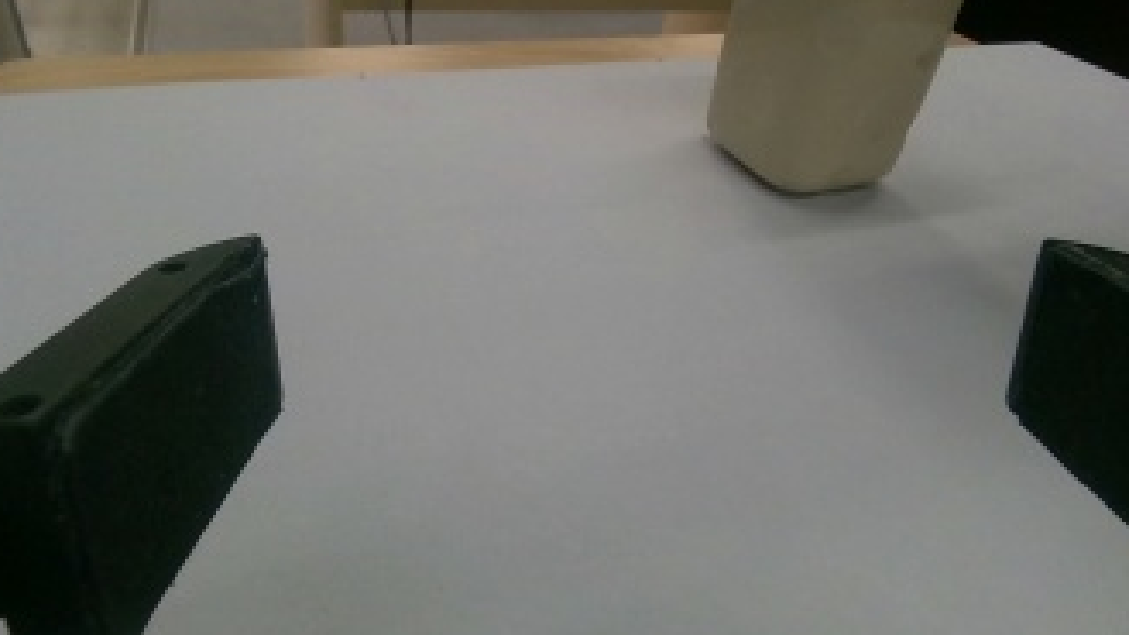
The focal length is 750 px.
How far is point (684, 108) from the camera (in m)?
0.45
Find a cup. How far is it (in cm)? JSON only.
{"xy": [845, 5], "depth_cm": 31.1}
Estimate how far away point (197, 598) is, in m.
0.18
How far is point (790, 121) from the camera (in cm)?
34.6
